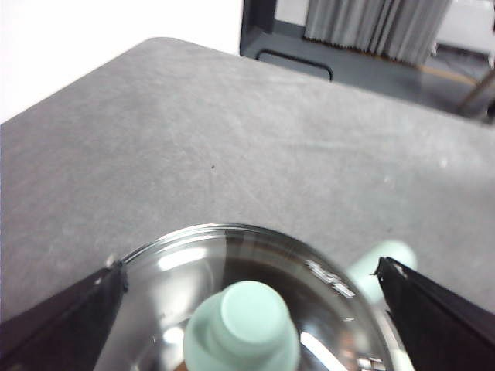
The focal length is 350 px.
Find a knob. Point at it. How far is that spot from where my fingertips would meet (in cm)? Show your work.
Where the fingertips would meet: pixel (256, 270), depth ≈ 12.3 cm
Knob: pixel (246, 328), depth ≈ 13.2 cm
Ahead = object depth - fingertip depth = 13.2 - 12.3 = 0.9 cm
Right of the fingertips ≈ -0.4 cm
Down from the fingertips ≈ 2.4 cm
Total distance = √(ahead² + right² + down²) = √(0.9² + (-0.4)² + 2.4²) = 2.6 cm
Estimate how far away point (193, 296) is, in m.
0.20
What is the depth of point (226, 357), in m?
0.13
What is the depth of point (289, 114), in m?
0.62
